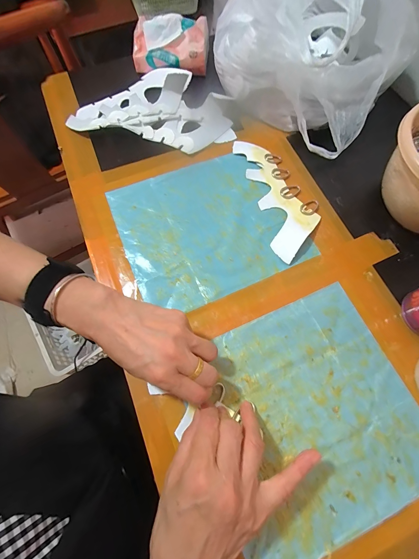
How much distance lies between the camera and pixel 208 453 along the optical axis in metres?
0.214

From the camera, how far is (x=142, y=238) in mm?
369

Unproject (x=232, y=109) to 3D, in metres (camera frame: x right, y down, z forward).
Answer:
(0.038, -0.282, 0.434)

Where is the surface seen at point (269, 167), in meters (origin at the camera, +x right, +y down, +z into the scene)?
(0.093, -0.174, 0.408)

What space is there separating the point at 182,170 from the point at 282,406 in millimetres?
358

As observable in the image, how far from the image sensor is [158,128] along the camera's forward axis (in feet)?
1.458

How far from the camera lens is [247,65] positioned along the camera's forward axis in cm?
38.3

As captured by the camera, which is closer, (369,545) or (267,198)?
(369,545)

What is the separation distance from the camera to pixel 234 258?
0.359 meters

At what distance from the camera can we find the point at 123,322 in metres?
0.254

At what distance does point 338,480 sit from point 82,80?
2.539ft

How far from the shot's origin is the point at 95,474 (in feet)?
0.790

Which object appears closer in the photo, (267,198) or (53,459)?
(53,459)

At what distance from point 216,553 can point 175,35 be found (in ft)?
2.273

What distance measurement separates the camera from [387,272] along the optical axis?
0.349 meters

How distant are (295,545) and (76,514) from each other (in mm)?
200

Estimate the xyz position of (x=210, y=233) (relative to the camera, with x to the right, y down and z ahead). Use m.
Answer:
(0.001, -0.066, 0.376)

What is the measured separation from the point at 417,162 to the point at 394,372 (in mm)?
243

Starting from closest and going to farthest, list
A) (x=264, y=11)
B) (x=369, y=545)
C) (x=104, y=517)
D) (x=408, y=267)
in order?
(x=104, y=517) → (x=369, y=545) → (x=408, y=267) → (x=264, y=11)

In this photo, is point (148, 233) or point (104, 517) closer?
point (104, 517)

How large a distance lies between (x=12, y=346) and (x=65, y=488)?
1.033m

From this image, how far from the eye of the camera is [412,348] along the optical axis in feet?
1.020

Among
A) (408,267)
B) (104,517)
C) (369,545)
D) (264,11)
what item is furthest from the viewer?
(264,11)
